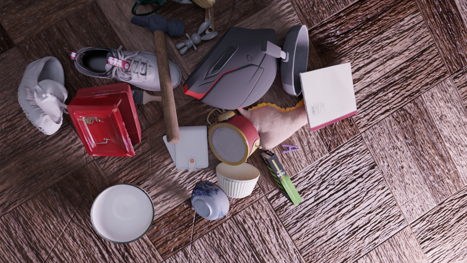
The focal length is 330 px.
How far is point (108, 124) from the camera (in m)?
0.743
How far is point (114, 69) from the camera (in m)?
0.755
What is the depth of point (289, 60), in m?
0.752
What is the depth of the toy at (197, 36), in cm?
86.1
